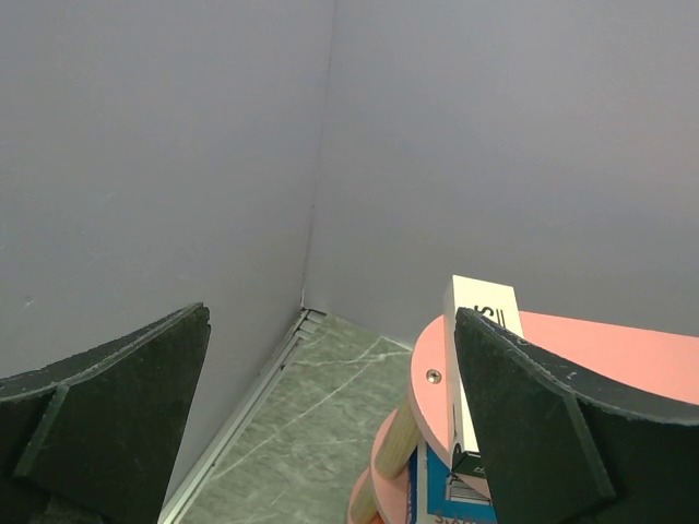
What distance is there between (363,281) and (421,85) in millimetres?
353

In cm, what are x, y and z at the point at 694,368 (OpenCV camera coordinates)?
(32.3, 9.7, 39.5)

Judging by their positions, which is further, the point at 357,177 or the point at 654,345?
the point at 357,177

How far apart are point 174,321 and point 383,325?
0.715 meters

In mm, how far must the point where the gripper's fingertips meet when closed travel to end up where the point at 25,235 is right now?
217

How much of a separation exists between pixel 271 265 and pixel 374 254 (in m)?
0.183

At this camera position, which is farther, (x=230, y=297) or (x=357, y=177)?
(x=357, y=177)

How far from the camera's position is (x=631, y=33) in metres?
0.426

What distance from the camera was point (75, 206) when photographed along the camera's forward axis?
279mm

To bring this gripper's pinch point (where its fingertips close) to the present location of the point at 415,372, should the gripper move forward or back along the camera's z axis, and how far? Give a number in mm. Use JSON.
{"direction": "forward", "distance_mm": 193}

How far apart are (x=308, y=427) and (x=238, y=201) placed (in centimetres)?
38.8

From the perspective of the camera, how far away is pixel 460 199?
59.9 cm

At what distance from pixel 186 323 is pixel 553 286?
2.001 feet

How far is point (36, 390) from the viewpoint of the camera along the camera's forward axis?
0.073m

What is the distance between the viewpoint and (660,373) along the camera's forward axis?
382 mm

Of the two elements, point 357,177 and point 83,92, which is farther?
point 357,177

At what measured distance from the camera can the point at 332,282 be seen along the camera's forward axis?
799mm

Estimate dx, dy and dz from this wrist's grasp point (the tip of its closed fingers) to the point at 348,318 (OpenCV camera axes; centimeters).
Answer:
(0.8, 8.8, 69.8)

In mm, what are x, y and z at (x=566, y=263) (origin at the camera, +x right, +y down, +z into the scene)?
(306, -2, 596)

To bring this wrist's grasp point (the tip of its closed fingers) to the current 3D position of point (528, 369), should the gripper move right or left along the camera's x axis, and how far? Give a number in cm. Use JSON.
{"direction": "right", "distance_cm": 4.4}

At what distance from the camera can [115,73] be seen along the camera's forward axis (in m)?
0.271

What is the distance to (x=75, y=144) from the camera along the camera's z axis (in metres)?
0.263

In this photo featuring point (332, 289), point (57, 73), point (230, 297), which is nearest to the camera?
point (57, 73)

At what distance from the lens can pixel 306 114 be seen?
0.549 m

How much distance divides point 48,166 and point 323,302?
24.58 inches

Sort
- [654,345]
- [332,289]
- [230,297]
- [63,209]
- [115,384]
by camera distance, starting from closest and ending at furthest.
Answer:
[115,384] < [63,209] < [654,345] < [230,297] < [332,289]

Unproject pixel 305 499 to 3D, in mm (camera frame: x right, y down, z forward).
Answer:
(-60, 329, 594)
